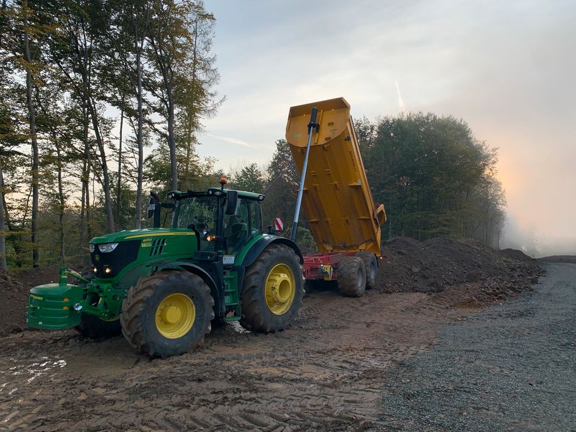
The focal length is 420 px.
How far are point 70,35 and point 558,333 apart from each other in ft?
56.6

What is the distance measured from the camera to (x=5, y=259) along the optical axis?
1045 cm

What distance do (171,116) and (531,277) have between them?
14236 millimetres

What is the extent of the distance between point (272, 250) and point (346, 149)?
3.93 meters

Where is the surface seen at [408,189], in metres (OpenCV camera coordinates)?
(9.18, -2.04, 32.38)

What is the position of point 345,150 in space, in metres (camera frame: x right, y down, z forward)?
(1.30, -1.48, 9.64)

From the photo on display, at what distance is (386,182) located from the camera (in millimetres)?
31703

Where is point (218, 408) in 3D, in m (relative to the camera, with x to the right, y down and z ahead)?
(-0.61, 1.70, 3.73)

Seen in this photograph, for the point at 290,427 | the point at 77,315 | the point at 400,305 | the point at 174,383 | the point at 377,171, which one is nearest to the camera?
the point at 290,427

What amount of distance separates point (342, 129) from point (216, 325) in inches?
200

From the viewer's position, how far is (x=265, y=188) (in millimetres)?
28219

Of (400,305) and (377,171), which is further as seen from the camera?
(377,171)

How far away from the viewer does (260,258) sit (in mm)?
6441

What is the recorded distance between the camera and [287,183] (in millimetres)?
26656

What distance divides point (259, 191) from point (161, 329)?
2597 centimetres

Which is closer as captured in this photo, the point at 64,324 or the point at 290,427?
the point at 290,427

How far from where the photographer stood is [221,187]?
20.8 feet

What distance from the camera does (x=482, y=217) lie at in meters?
34.8

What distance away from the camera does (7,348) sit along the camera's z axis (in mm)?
5680

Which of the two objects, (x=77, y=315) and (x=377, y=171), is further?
(x=377, y=171)

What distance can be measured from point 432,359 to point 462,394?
121 centimetres

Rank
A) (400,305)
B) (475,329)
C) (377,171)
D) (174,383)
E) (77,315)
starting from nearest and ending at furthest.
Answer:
(174,383) → (77,315) → (475,329) → (400,305) → (377,171)

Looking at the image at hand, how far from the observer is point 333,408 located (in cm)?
375
